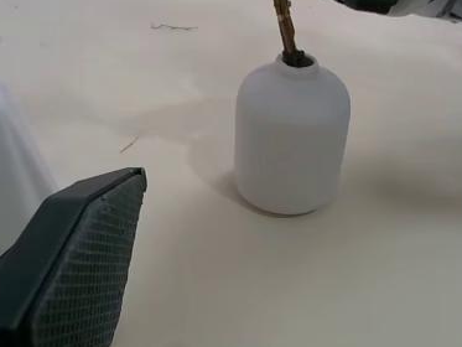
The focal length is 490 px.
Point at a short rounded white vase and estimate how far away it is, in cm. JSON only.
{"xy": [292, 110], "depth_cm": 27.5}
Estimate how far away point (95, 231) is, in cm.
7.6
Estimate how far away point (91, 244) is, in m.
0.073
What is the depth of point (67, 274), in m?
0.066
